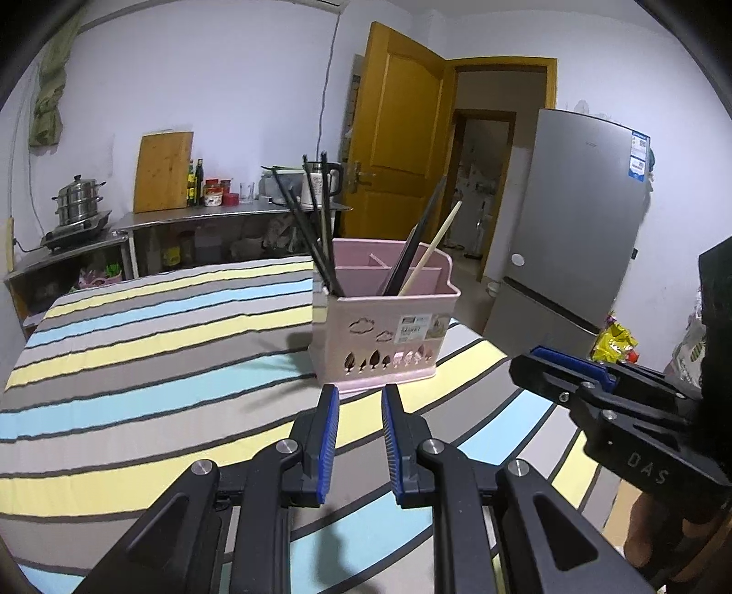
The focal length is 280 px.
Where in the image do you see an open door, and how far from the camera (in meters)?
[394, 160], 1.542 meters

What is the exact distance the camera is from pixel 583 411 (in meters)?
0.090

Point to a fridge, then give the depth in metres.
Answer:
(577,215), 0.750 metres

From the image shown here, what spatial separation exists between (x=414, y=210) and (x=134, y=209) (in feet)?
5.885

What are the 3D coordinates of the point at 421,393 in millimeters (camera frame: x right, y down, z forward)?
(66, 84, 306)

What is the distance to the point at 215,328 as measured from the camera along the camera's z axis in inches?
14.04

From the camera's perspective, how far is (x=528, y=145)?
6.788 ft

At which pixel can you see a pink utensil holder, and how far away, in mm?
[382,334], 277 mm

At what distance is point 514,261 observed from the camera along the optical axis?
1.022 meters

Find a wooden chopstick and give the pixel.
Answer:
[433,247]

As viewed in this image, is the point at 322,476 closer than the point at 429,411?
Yes

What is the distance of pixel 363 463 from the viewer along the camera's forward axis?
0.219 metres

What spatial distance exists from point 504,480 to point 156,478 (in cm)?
24.8

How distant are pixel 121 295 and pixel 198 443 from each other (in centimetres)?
40.1

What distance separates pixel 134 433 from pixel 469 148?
4.096 meters

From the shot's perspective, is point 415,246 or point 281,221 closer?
point 415,246

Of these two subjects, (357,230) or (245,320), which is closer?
(245,320)

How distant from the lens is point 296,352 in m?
0.342

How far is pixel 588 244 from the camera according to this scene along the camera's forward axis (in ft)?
2.432

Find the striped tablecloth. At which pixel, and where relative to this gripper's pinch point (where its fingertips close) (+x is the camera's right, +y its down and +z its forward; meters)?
(151, 366), offset (-0.256, 0.023, 0.137)

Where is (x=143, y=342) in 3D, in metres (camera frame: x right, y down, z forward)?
(-0.299, 0.032, 0.299)

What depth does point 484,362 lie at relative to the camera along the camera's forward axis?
0.366 metres
